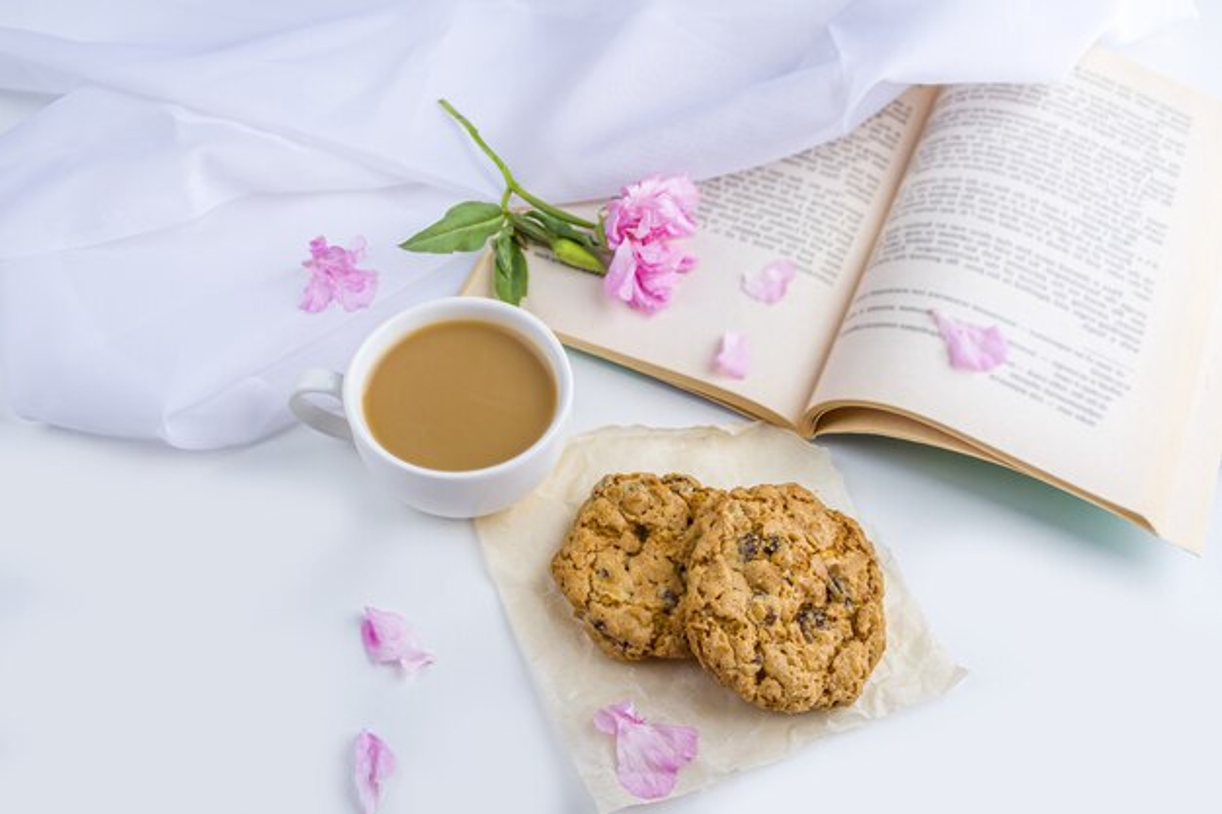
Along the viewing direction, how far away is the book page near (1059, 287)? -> Estimated at 74.5 cm.
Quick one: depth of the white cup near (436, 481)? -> The camera is 67.9 cm from the white cup near (436, 481).
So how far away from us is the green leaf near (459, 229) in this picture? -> Maybe 75.9 cm.
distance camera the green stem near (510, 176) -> 77.5 cm.
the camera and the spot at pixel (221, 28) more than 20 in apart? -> Yes
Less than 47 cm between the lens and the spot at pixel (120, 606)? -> No
